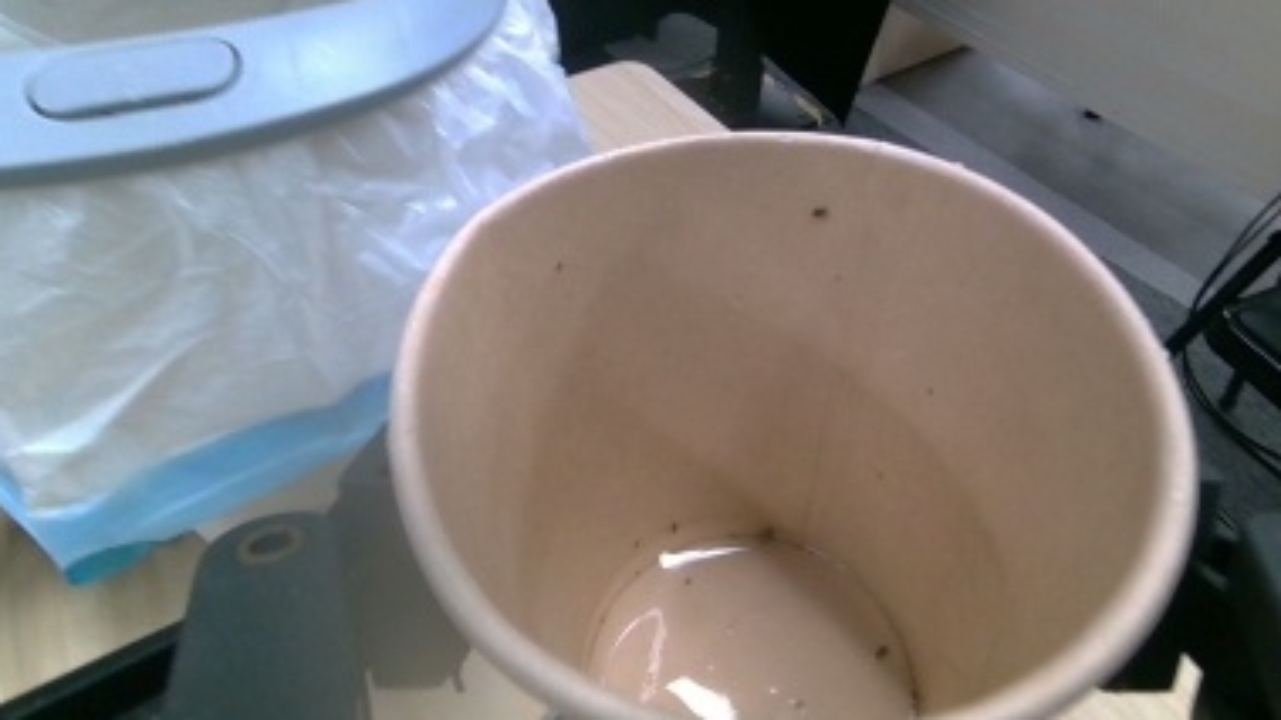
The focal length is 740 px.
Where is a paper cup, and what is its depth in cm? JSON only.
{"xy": [789, 451], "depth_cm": 15.7}
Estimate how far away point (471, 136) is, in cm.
19.2
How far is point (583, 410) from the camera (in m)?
0.125
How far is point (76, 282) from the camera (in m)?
0.165
